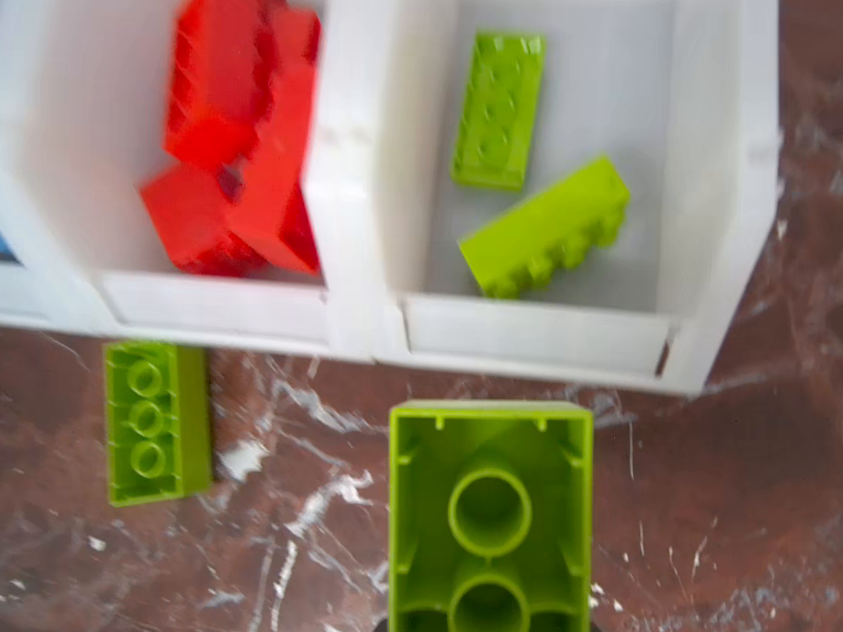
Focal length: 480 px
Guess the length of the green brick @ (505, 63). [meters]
around 0.066m
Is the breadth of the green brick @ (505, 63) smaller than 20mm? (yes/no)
no
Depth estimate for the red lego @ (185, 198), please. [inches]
around 7.6in
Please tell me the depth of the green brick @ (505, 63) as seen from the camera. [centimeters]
around 20.7cm
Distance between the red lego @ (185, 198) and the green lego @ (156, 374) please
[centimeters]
around 7.0cm
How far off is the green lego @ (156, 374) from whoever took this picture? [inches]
around 7.9in
